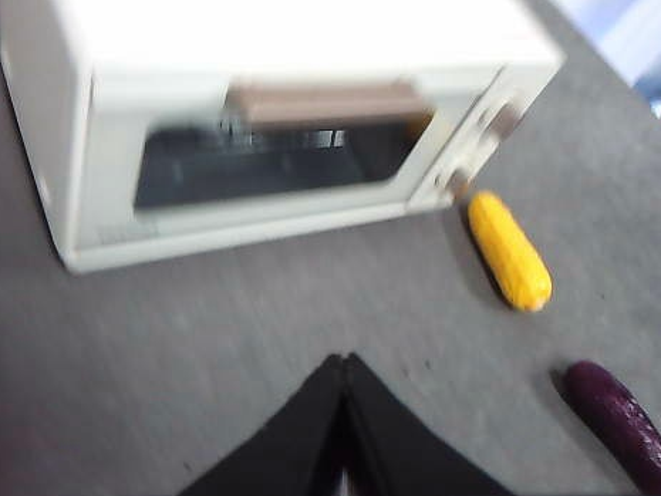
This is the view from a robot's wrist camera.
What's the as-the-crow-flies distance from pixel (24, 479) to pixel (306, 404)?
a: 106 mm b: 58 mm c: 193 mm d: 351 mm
d: 351 mm
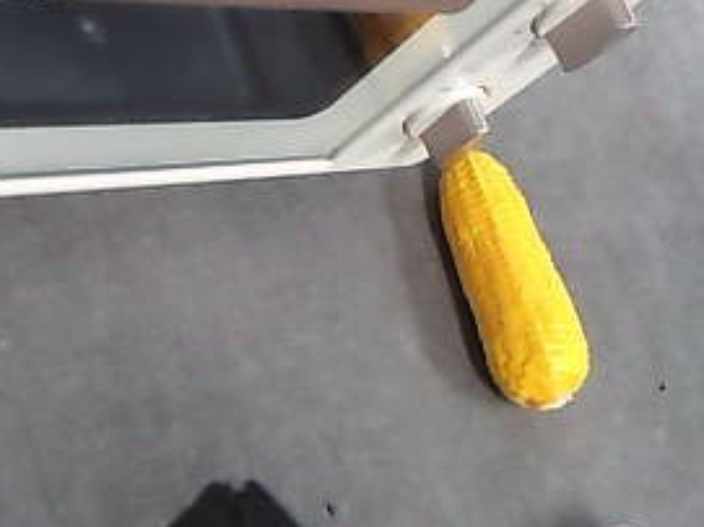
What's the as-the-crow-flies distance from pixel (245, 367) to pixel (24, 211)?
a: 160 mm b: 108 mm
b: 108 mm
